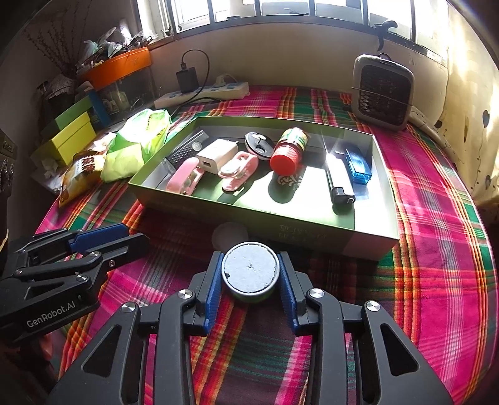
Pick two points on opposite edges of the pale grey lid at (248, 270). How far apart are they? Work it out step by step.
Real span ≈ 3.4 cm
Edges: (222, 260), (277, 282)
Apparent span = √((277 − 222)² + (282 − 260)²) = 59 px
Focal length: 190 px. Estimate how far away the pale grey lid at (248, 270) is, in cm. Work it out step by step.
Distance = focal length × real span / apparent span = 190 × 3.4 / 59 = 10.9 cm
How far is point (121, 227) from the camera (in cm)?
14.7
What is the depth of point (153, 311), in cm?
6.9
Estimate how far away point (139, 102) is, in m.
0.502
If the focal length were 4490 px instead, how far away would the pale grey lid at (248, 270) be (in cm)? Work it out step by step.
Distance = focal length × real span / apparent span = 4490 × 3.4 / 59 = 258.7 cm
